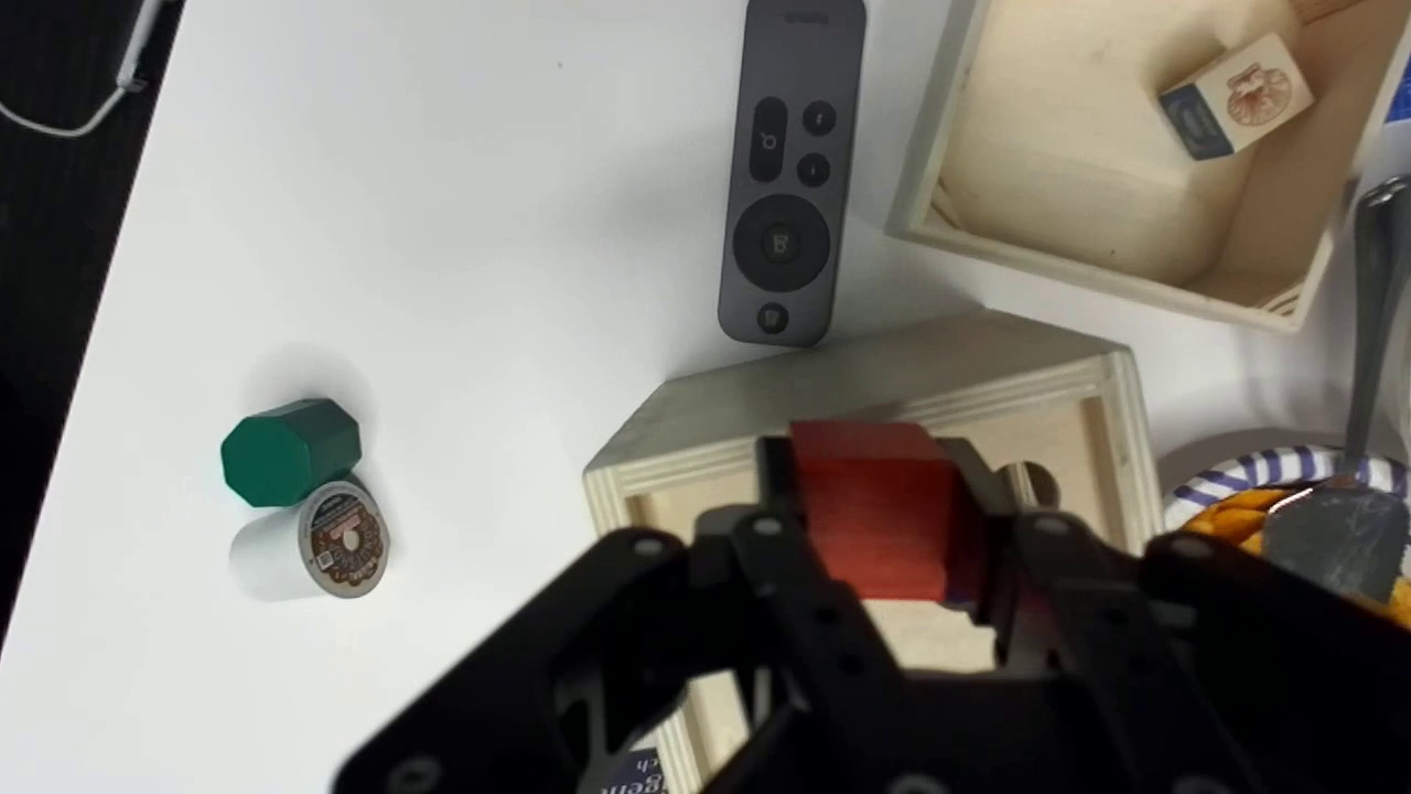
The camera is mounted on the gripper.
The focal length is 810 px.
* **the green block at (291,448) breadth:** 3.7 cm.
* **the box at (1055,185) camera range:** 31.7 cm.
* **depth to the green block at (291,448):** 32.1 cm.
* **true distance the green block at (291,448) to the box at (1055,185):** 31.8 cm.
